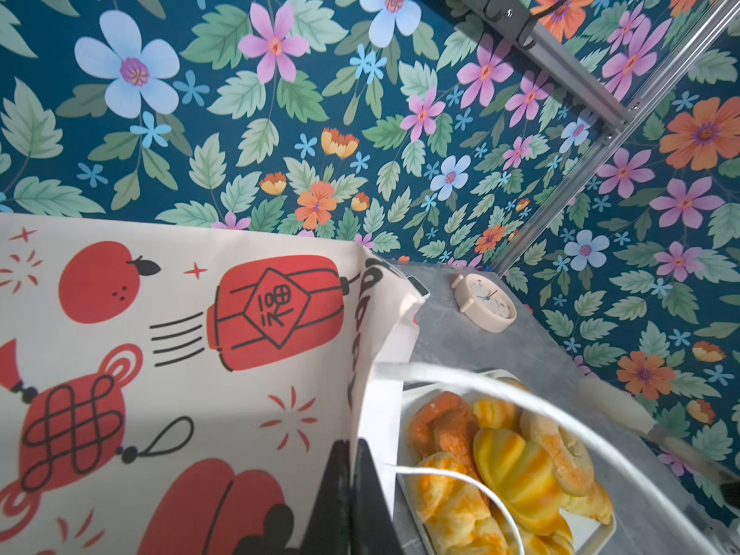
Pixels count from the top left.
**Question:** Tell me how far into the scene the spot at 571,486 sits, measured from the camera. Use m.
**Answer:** 0.36 m

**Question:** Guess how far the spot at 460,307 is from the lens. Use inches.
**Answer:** 25 in

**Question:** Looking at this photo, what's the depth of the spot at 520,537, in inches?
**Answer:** 12 in

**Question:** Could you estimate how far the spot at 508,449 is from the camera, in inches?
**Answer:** 13 in

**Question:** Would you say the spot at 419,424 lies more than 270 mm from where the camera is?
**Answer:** Yes

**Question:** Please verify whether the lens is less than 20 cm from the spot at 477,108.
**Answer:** No

